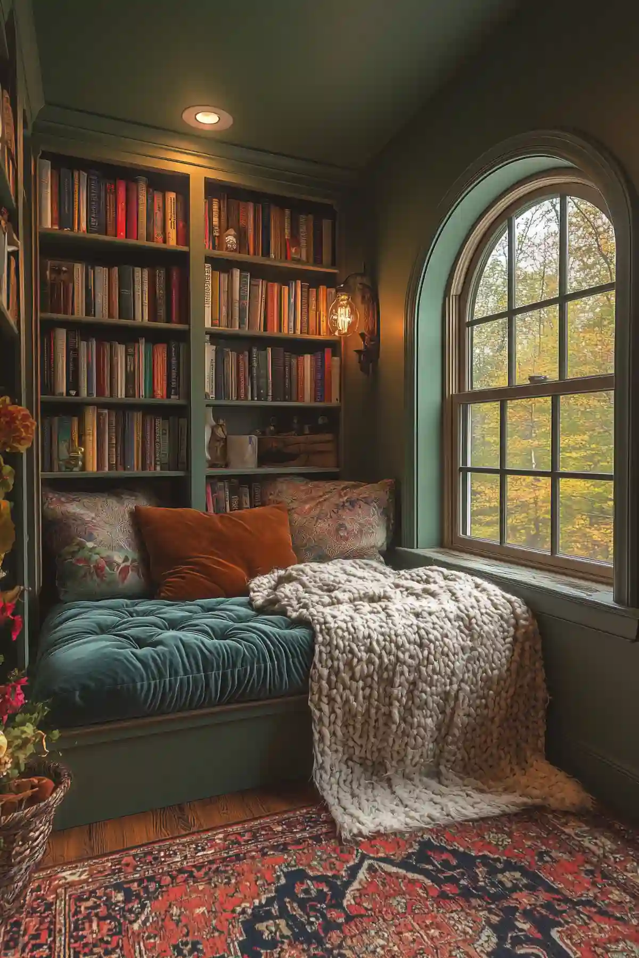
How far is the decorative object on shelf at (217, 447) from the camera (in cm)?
307.0
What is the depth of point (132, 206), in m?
2.840
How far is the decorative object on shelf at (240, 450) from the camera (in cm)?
305.7
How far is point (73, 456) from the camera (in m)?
2.771
